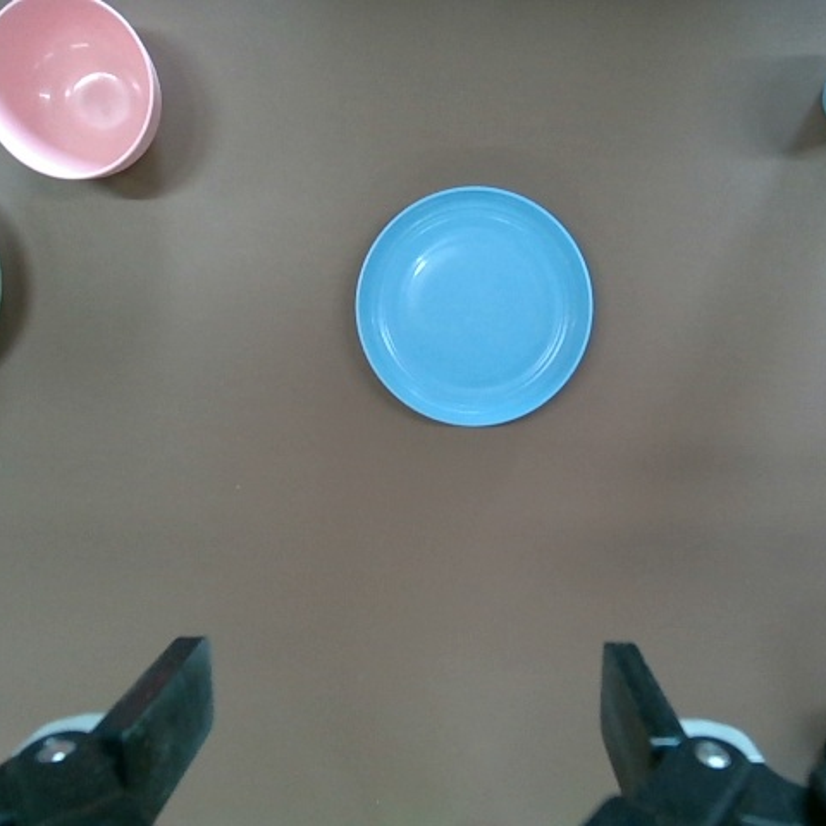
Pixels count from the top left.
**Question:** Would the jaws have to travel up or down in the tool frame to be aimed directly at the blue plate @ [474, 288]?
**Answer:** Up.

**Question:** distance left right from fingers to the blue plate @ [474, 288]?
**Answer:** Right: 2.9 centimeters.

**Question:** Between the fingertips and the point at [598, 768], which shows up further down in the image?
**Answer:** The point at [598, 768].

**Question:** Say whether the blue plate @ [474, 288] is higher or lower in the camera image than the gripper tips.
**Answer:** Higher.

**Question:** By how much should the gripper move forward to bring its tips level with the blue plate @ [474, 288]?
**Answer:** Approximately 42.8 centimeters.

